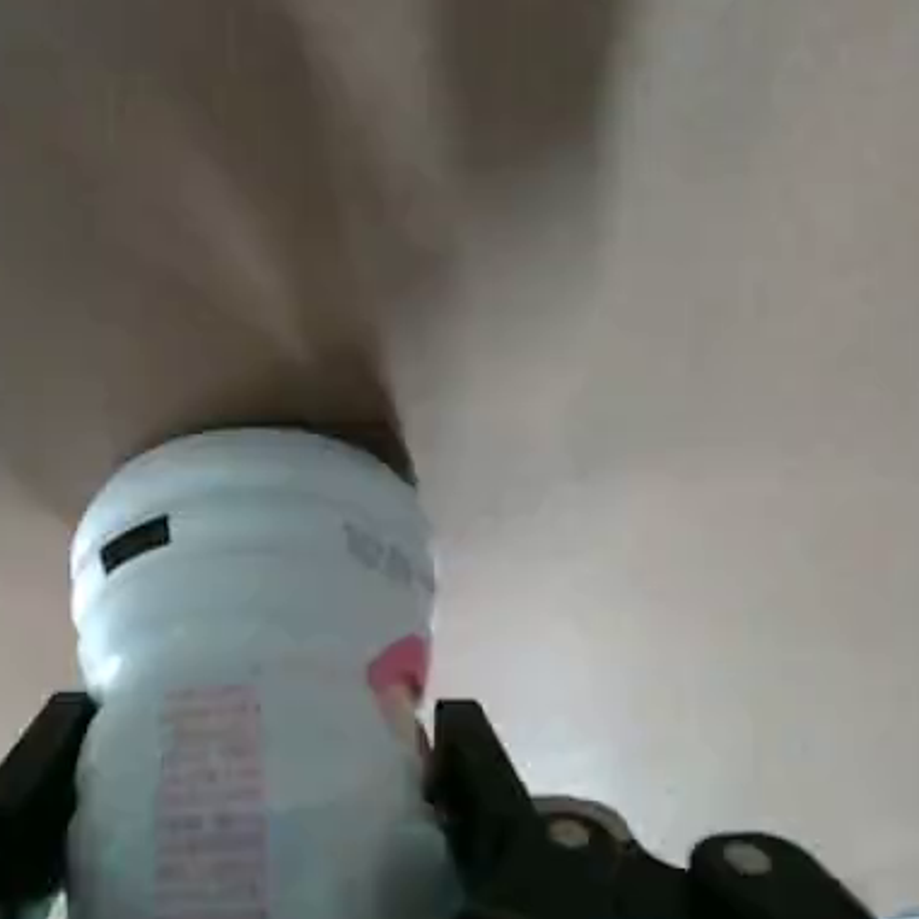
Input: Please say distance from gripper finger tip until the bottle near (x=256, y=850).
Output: About 4.8cm.
